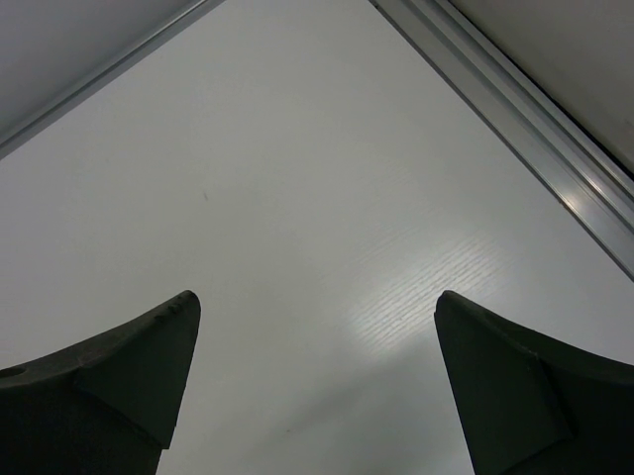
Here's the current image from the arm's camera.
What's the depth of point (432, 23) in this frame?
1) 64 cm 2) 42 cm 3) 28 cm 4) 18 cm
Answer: 2
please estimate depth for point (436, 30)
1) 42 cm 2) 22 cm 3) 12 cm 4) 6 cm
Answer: 1
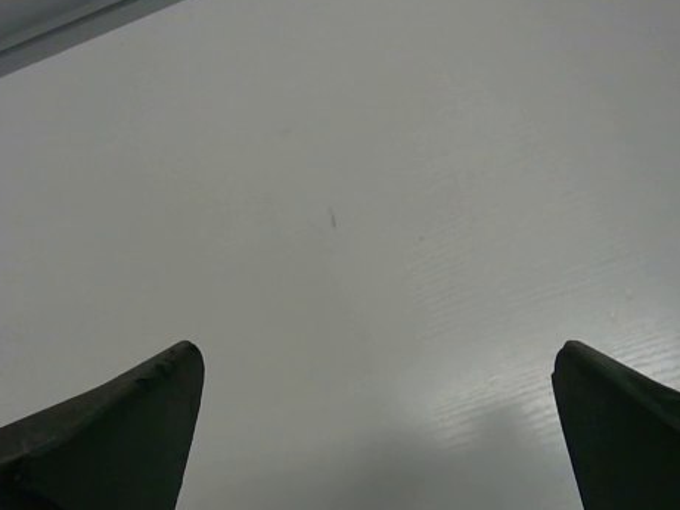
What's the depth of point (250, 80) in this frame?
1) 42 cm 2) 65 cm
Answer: 1
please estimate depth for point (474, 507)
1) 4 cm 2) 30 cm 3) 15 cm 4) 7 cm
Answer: 2
